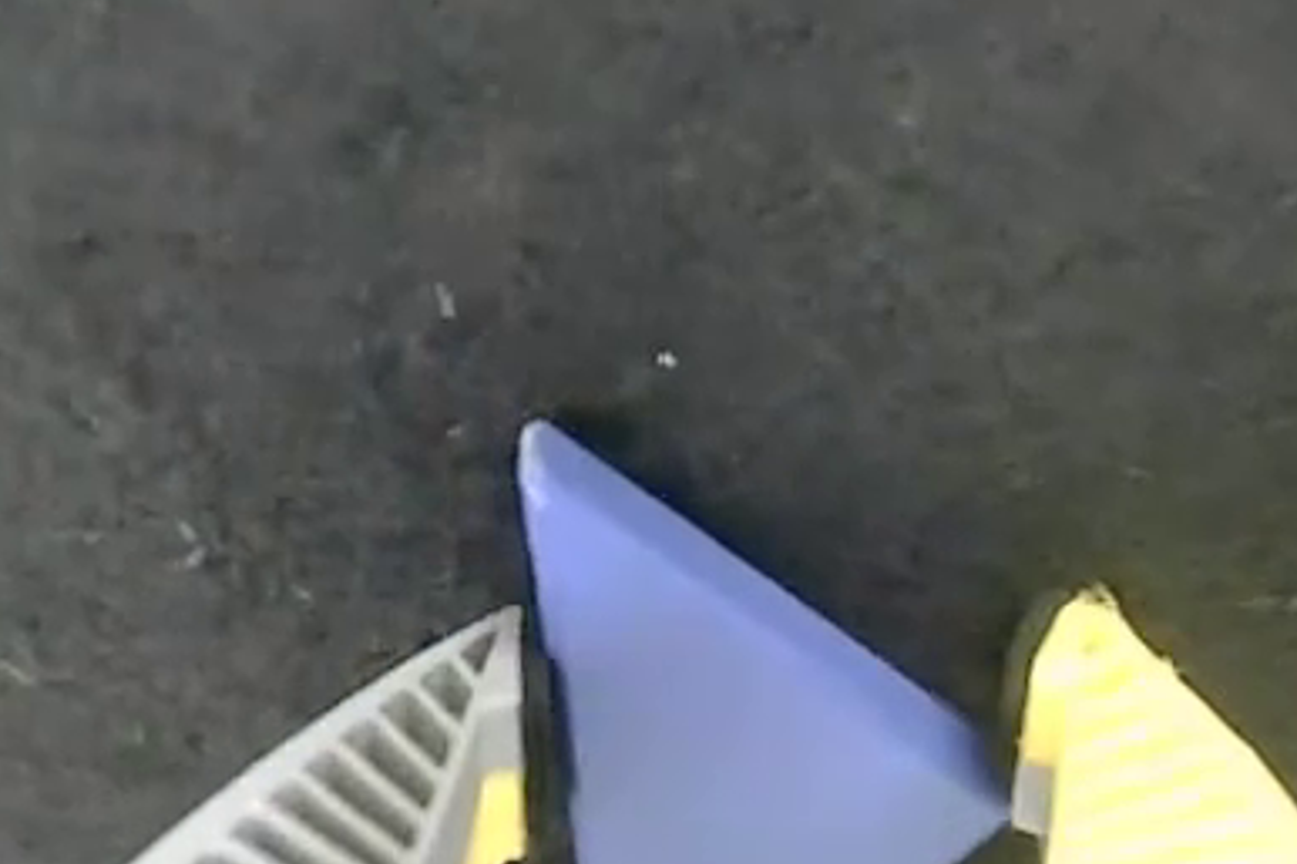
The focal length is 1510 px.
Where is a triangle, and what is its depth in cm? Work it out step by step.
Location: (771, 788)
Endpoints: (571, 772), (957, 716)
Size in the image = √((957 − 571)² + (772 − 716)²) = 390 px
Real size ≈ 3.2 cm
Distance = focal length × real size / size in the image = 1510 × 3.2 / 390 = 12.4 cm
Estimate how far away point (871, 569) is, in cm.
12.3
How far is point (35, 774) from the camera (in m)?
0.134
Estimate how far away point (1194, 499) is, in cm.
12.1
